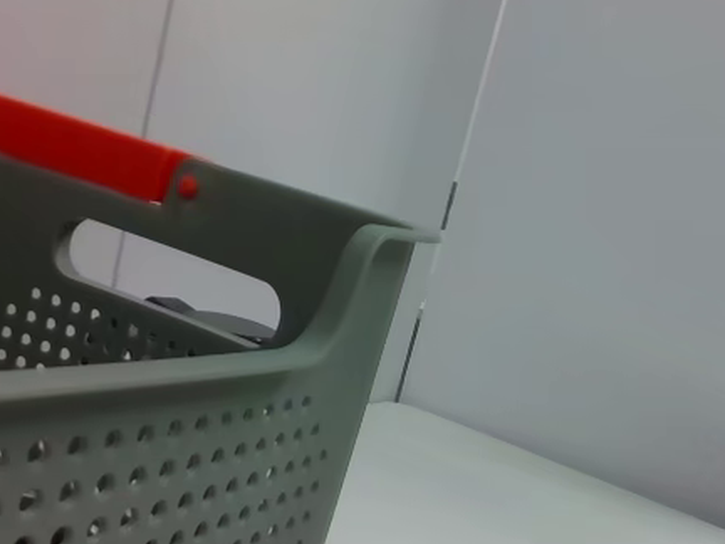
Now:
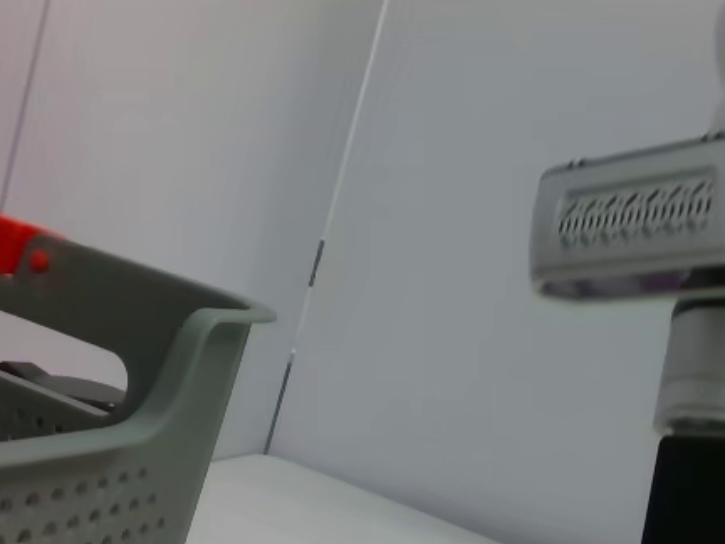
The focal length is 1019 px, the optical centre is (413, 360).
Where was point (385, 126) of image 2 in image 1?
[522, 59]
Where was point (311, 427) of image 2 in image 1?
[443, 375]
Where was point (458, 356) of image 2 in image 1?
[599, 301]
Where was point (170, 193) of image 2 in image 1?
[306, 130]
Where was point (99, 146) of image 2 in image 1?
[238, 80]
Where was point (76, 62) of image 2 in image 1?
out of view
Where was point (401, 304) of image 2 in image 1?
[538, 247]
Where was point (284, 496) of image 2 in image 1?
[419, 443]
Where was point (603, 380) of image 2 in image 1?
out of view
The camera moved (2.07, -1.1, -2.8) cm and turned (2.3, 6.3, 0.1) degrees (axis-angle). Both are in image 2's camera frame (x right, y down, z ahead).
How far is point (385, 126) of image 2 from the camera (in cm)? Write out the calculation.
In image 1: (522, 59)
Lens distortion: small
Without the rotation = (522, 59) rotated by (-2.3, -6.3, -0.1) degrees = (408, 104)
Parallax in x = 408 - 385 = 23 px
Pixels from centre = 408 - 413 = -5 px
Depth = (focal length * move right - pixels from centre * move ahead) / parallax = (1019 * 2.07 - (-5) * (-2.8)) / 23 = (2109.33 - 14) / 23 = 2095.33 / 23 = 91.1 cm
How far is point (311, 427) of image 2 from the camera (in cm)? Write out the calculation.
In image 1: (443, 375)
Lens distortion: small
Without the rotation = (443, 375) rotated by (-2.3, -6.3, -0.1) degrees = (331, 416)
Parallax in x = 331 - 311 = 20 px
Pixels from centre = 331 - 413 = -82 px
Depth = (focal length * move right - pixels from centre * move ahead) / parallax = (1019 * 2.07 - (-82) * (-2.8)) / 20 = (2109.33 - 229.6) / 20 = 1879.73 / 20 = 94.0 cm
